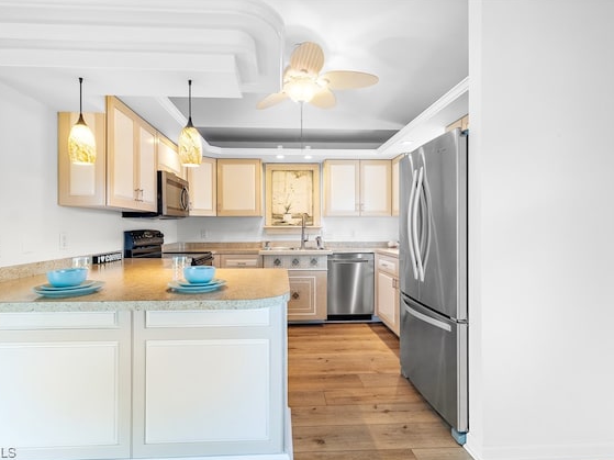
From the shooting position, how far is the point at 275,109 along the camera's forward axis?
3.63 meters

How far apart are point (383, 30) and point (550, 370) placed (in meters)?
2.12

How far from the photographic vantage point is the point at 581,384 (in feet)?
6.05

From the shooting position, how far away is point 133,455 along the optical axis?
1.52 m

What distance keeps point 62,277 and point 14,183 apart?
76 centimetres

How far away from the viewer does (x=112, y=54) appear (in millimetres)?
1558

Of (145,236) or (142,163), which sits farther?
(145,236)

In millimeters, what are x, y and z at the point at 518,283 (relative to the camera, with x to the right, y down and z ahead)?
(1053, 269, 1820)

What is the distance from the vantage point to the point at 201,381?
155cm

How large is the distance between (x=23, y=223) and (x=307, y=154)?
9.45 feet

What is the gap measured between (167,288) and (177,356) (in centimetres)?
30

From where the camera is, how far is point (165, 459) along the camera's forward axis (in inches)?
60.2

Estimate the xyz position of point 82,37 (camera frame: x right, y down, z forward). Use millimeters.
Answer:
(-949, -812, 1462)

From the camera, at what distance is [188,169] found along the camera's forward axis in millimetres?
4141

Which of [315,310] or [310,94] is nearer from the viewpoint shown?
[310,94]

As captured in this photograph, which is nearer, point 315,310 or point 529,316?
point 529,316

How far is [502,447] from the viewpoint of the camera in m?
1.80

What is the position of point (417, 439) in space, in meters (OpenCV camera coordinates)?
(0.60, 1.14, 1.95)

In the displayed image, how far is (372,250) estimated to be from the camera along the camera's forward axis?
166 inches

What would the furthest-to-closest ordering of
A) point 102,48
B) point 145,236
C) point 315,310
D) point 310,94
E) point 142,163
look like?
point 315,310 → point 145,236 → point 142,163 → point 310,94 → point 102,48

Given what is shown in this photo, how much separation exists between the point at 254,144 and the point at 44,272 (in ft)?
11.1

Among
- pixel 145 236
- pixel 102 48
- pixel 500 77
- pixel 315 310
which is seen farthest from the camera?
pixel 315 310

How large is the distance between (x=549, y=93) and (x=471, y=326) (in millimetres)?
1231
